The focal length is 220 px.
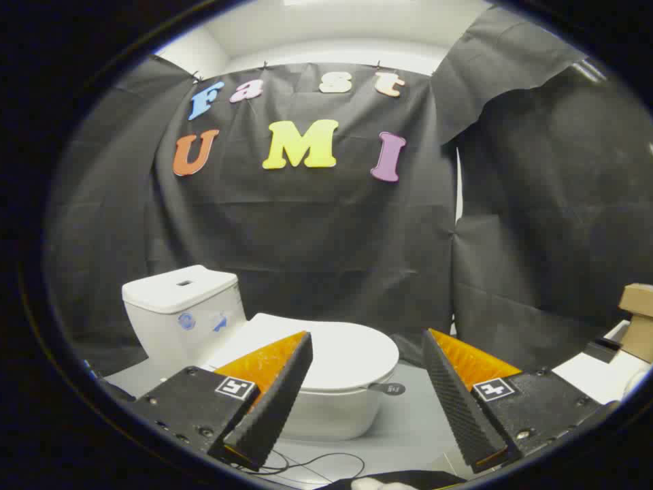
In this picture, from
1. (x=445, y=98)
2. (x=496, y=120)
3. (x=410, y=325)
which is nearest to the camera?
(x=496, y=120)

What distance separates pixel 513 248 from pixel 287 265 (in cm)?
102.5

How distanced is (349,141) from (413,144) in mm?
334

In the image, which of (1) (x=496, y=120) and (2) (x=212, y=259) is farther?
(2) (x=212, y=259)

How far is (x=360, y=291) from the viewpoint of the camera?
3.723ft

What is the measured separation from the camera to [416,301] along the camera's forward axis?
104.7cm

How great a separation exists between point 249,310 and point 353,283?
63.9 cm

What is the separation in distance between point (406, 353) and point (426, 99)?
1664 millimetres

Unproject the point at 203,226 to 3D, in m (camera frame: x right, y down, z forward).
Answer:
(-0.741, -0.121, 1.149)

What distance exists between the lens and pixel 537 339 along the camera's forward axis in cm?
37.1

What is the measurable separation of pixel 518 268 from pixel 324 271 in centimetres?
89.0

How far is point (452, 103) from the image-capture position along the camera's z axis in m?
0.674

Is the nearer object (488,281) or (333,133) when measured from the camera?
(488,281)

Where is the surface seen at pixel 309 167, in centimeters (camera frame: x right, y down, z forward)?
(-10.5, -45.5, 106.5)

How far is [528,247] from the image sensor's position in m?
0.463

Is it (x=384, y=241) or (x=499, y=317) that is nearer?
(x=499, y=317)

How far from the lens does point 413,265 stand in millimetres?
1051

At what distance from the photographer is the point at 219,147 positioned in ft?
3.543

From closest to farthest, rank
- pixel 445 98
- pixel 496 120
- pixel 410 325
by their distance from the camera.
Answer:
1. pixel 496 120
2. pixel 445 98
3. pixel 410 325

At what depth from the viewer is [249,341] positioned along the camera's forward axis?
1.754ft

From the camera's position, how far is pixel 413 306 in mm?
1059

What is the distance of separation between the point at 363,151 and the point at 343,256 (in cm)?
63.6

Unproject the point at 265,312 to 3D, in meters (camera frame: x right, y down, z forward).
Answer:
(-0.367, 0.437, 1.179)
